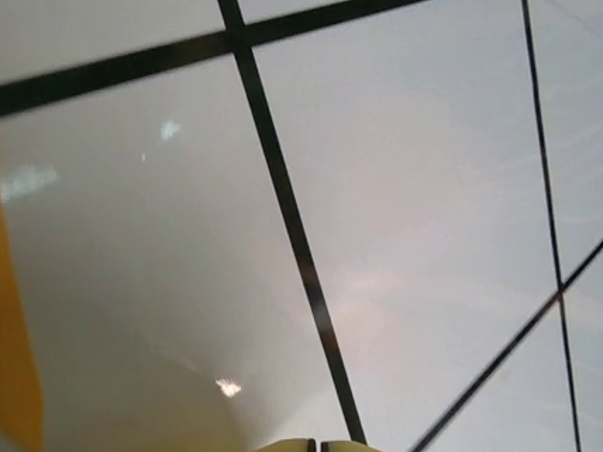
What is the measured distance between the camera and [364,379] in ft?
0.389

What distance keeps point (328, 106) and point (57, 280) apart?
2.31 inches

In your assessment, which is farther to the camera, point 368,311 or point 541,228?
point 541,228

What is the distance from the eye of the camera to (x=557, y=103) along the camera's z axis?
0.174 m

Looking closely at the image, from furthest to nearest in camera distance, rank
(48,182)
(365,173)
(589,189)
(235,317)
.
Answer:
(589,189) > (365,173) > (235,317) > (48,182)

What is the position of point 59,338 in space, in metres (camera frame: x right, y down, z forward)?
(-0.033, 0.016, 0.076)

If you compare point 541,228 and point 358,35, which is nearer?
point 358,35

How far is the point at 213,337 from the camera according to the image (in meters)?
0.093

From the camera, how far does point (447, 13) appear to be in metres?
0.133

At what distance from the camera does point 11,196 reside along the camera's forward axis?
0.235 ft

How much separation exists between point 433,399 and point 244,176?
78 millimetres

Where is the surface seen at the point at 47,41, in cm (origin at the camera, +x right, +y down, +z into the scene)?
(-3.3, -2.4, 7.4)

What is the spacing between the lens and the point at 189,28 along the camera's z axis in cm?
8.8

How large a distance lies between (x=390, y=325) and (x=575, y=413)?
0.392 feet

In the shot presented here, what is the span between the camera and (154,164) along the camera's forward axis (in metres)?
0.085

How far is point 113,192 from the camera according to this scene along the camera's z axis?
8.1 centimetres

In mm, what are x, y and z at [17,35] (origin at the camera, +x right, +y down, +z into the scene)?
(-36, -24, 72)

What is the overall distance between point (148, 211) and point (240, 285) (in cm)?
2.1

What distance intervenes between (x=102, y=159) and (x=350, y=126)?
51mm

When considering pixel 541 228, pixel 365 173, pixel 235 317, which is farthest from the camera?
pixel 541 228

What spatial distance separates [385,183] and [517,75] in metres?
0.064

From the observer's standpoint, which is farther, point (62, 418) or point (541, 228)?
point (541, 228)

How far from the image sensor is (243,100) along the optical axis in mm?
95
